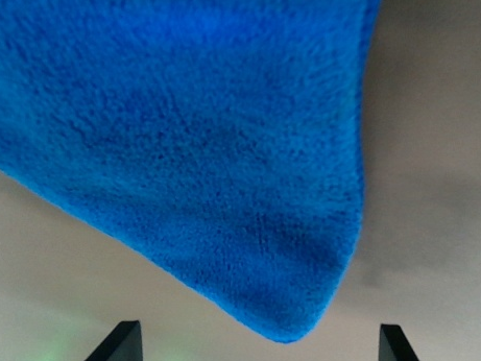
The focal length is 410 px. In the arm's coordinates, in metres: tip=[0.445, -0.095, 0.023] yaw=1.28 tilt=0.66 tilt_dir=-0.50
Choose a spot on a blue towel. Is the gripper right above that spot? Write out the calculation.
Blue towel: pixel (163, 110)
Spot straight below the gripper: (266, 319)
Error right in the picture ≈ -0.025 m
Error up in the picture ≈ 0.096 m
Picture right, in the arm's axes = (cos(yaw), sin(yaw)) = (cos(1.28), sin(1.28)) = (0.287, 0.958)
Picture up, in the arm's axes = (-sin(yaw), cos(yaw)) = (-0.958, 0.287)
Move = error right · picture right + error up · picture up = -0.025 · (0.287, 0.958) + 0.096 · (-0.958, 0.287) = (-0.099, 0.004) m
Target = tip + move = (0.445, -0.095) + (-0.099, 0.004) = (0.346, -0.091) m
Distance to move = √((-0.099)² + 0.004²) = 0.099 m
Lined up (within 0.02 m)? 0.099 ≥ 0.02, so no
